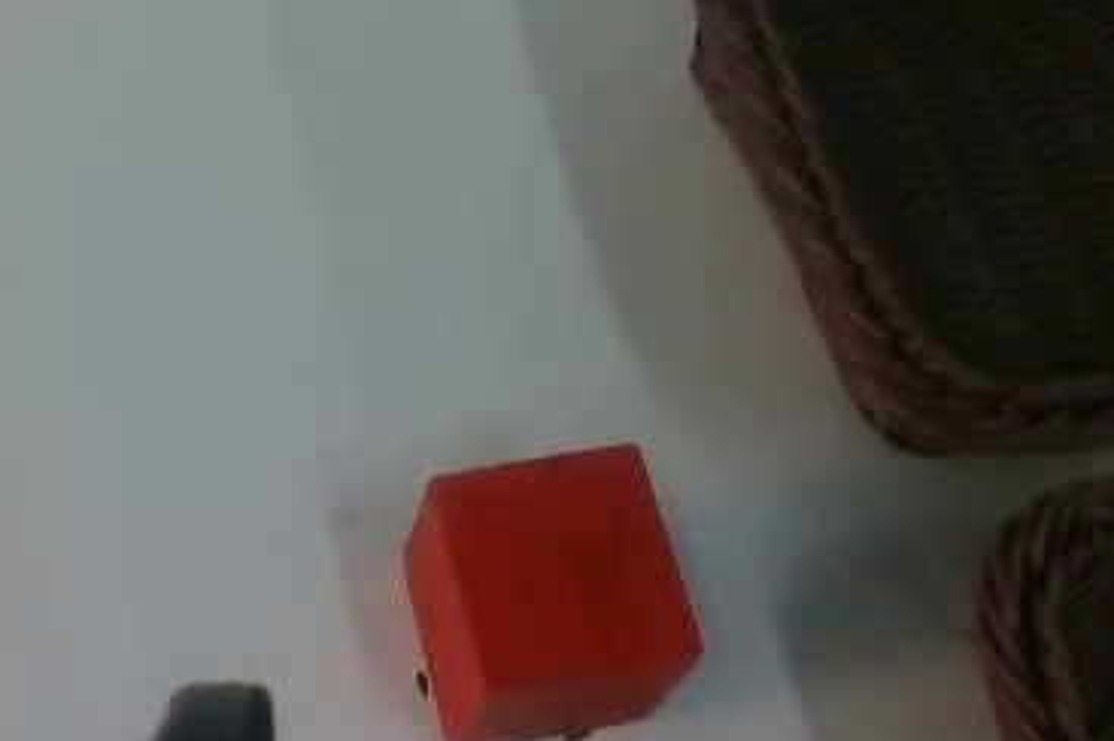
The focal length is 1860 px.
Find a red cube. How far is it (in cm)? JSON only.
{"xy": [553, 596], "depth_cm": 39.1}
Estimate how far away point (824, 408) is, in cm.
47.7
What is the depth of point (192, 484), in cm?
44.8
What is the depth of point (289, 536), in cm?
44.4
